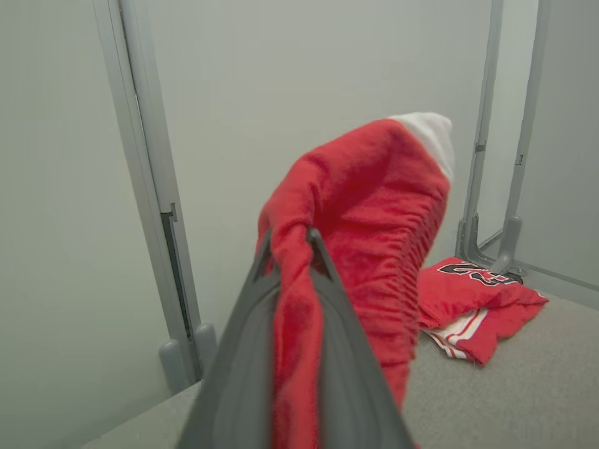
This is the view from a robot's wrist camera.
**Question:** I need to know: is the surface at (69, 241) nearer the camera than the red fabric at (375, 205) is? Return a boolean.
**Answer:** False

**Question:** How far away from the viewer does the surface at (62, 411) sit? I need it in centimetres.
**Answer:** Around 48.3 cm

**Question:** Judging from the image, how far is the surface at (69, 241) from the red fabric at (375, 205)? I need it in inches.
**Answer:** Around 18.9 in

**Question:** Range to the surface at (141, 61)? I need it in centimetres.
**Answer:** Around 42.5 cm

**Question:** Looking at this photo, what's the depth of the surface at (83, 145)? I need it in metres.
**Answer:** Around 0.410 m

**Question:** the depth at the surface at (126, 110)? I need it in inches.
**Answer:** Around 16.9 in

